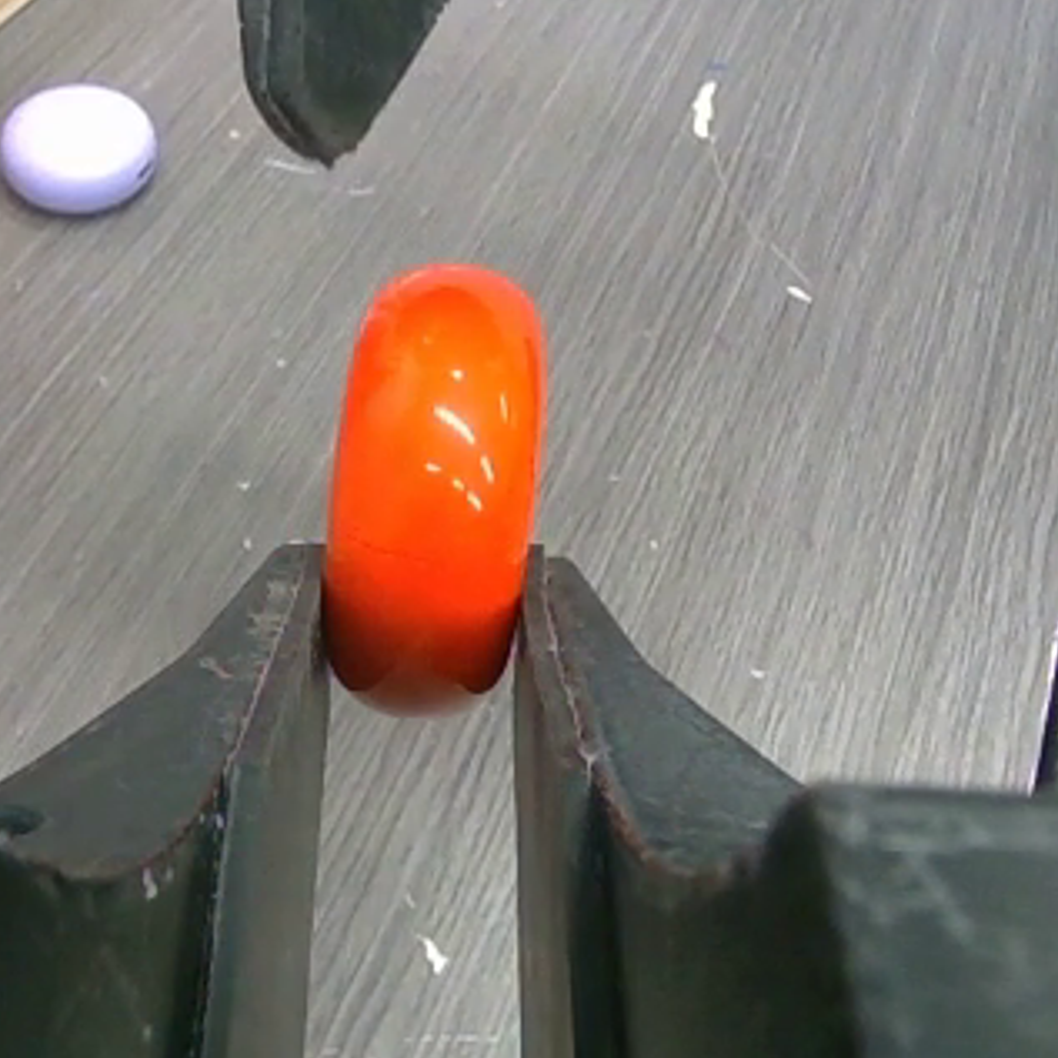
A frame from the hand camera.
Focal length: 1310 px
After mirroring the image left-to-right, is the lilac round disc on the right or left side?
Right.
Looking from the camera, where would a wedge on the lilac round disc stop it from drifting sideways into the orange earbud seen at 445,388, left or right?
Right.
If a depth image from this camera shows near things brighter, would the lilac round disc appear darker than the orange earbud seen at 445,388?
Yes.
